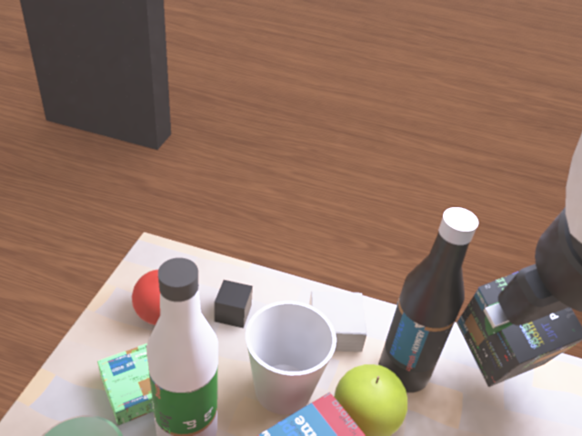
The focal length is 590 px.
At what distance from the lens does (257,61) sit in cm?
264.6

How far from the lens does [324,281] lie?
5.536 feet

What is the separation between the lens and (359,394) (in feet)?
1.860

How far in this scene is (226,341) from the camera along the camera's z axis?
0.677 meters

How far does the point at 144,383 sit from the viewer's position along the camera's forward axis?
0.598 metres

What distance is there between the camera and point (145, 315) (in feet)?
2.147

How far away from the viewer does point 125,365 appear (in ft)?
2.006

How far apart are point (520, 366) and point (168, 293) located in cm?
31.6

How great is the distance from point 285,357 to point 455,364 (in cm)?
19.9

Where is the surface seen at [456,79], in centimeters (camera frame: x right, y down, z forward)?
(75.5, -63.4, 268.8)

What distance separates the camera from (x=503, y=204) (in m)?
2.025

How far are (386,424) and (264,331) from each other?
0.152 m

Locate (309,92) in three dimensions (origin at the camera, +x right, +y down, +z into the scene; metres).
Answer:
(0.079, -0.530, 2.482)

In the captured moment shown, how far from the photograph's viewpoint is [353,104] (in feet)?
8.011

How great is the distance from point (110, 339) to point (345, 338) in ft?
0.865

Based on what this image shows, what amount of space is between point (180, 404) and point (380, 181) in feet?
5.362

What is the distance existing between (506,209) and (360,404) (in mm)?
1606

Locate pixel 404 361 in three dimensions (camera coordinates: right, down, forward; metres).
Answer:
(0.118, 0.151, 0.615)
